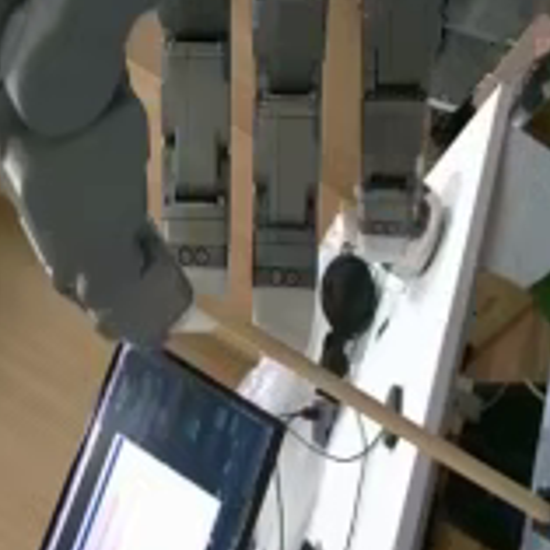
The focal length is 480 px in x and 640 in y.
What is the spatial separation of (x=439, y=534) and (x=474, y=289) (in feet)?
4.478

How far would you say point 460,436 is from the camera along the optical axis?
38.57 inches

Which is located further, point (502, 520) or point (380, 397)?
point (502, 520)

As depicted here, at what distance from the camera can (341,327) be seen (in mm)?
878

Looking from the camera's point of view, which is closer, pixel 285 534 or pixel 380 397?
pixel 380 397

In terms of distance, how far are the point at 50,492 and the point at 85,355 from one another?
0.515 metres

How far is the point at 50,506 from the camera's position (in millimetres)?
2273

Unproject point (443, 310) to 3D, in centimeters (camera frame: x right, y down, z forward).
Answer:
(19.8, 3.1, 57.4)

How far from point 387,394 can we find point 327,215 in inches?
78.93

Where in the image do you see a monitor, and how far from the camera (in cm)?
(141, 513), 81.8 cm

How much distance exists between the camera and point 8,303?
2402mm

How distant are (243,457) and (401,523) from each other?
38.3 centimetres

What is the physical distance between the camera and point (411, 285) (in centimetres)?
71.2

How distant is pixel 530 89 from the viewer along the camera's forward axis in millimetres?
1816

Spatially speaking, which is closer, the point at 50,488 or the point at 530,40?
the point at 530,40

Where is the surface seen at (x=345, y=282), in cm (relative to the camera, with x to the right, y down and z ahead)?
(12.6, 0.9, 87.4)

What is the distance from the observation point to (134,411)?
851 mm

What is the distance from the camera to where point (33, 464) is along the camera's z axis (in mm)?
2291

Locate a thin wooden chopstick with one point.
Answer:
(394, 422)
